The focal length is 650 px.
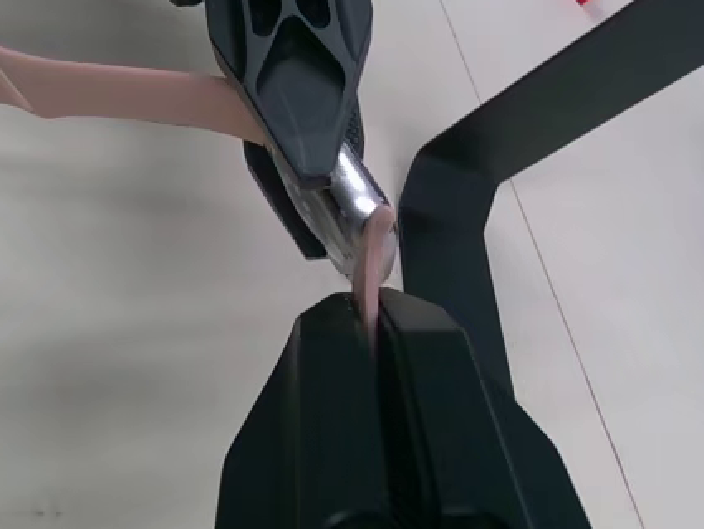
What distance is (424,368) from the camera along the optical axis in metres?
0.07

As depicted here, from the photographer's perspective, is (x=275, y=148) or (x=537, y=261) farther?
(x=537, y=261)

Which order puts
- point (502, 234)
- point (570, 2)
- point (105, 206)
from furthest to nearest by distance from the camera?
point (570, 2) → point (502, 234) → point (105, 206)

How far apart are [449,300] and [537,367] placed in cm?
5.5

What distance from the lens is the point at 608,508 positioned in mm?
288

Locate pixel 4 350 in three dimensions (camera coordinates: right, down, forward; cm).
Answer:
(-9.0, 2.3, 16.0)

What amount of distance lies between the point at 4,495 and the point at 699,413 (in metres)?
0.35

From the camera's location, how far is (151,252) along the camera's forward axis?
0.649 feet

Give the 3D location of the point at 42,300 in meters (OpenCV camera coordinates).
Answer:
(-0.085, 0.010, 0.171)

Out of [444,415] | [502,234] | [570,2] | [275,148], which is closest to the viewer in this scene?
[444,415]

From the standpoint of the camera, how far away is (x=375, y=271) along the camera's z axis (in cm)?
8.7

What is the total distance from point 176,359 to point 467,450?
140 mm

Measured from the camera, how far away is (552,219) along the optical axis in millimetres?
364

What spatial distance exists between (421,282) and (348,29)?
17.9 cm

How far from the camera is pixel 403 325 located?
0.08 m

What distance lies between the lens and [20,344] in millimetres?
163

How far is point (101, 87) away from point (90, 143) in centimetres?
10.9

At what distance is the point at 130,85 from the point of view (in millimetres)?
101

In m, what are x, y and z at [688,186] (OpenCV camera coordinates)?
(0.248, -0.058, 0.497)

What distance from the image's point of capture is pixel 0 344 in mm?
160

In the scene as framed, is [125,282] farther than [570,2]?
No

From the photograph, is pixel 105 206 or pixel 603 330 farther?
pixel 603 330

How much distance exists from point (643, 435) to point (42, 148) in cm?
29.7
